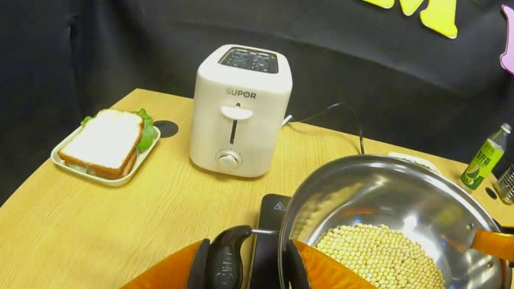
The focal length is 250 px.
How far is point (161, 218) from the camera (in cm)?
24.4
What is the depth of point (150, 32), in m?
0.48
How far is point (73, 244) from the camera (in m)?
0.18
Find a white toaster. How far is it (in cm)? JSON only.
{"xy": [245, 72], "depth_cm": 27.6}
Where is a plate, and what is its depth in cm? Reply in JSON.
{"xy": [118, 182], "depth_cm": 25.7}
